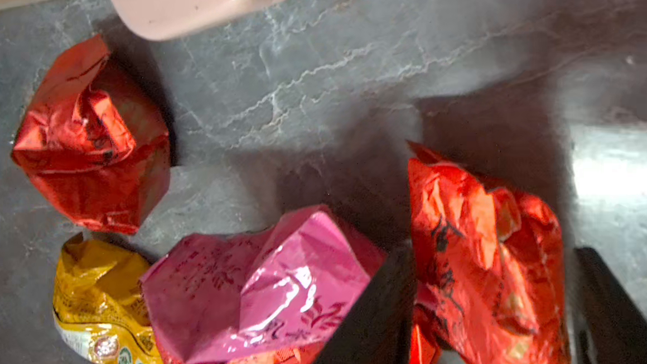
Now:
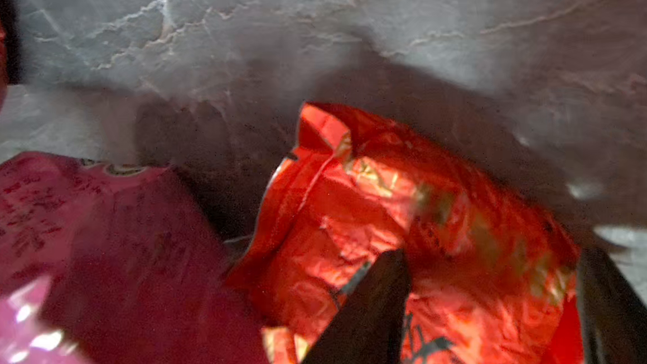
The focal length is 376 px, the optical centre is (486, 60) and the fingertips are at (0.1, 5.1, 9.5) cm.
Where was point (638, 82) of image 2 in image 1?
[620, 113]
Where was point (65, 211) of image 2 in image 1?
[236, 259]
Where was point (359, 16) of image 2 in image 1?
[409, 89]
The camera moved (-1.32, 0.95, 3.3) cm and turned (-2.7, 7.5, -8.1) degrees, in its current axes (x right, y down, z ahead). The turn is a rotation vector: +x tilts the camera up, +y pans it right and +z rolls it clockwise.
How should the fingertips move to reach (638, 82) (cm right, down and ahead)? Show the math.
Match in image 1: (620, 113)
Lens distortion: small
With the camera's turn undone = (620, 113) rotated by (2.7, -7.5, 8.1) degrees = (559, 108)
Parallax in x = 559 - 638 = -79 px
Pixels from centre = 559 - 486 = 73 px
Depth = (focal length * move right - pixels from centre * move ahead) / parallax = (376 * (-1.32) - 73 * 3.3) / (-79) = (-496.32 - 240.9) / (-79) = -737.22 / (-79) = 9.3 cm
Right of the camera = (x - centre x) * depth / focal length = (638 - 486) * 9.3 / 376 = 3.8 cm
Down from the camera = (y - centre y) * depth / focal length = (82 - 60) * 9.3 / 376 = 0.5 cm
From the fingertips = (right, down, depth) - fingertips = (3.8, 0.5, 9.3) - (0.1, 5.1, 9.5) = (3.7, -4.6, -0.2) cm
Between the fingers? no
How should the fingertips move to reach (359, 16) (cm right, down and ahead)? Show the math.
Match in image 1: (409, 89)
Lens distortion: small, but non-square pixels can throw off triangulation
Depth by eye ≈ 10.7 cm
Right of the camera = (x - centre x) * depth / focal length = (359 - 486) * 10.7 / 376 = -3.6 cm
Down from the camera = (y - centre y) * depth / focal length = (16 - 60) * 10.7 / 376 = -1.3 cm
From the fingertips = (right, down, depth) - fingertips = (-3.6, -1.3, 10.7) - (0.1, 5.1, 9.5) = (-3.7, -6.4, 1.2) cm
Between the fingers? no
